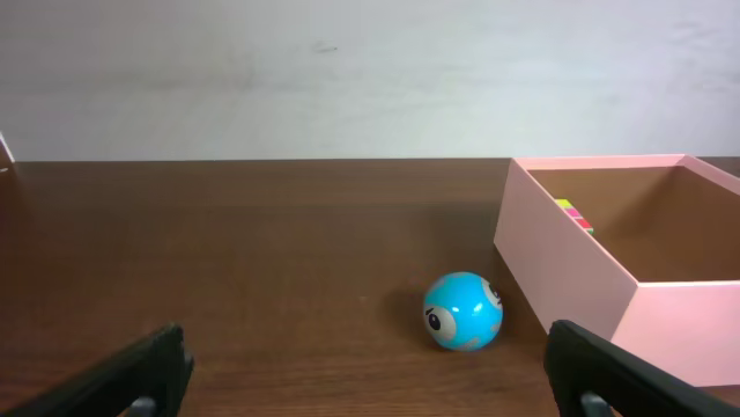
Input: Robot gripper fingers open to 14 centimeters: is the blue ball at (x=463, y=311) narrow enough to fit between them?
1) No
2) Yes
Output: 2
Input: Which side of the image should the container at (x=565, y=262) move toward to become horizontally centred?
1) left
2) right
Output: 1
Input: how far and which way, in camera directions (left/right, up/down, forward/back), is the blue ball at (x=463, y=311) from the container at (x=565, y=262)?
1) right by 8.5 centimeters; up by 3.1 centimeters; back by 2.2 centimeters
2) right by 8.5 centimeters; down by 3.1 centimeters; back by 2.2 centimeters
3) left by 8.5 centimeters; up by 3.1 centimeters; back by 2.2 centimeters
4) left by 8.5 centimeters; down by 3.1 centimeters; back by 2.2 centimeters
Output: 4
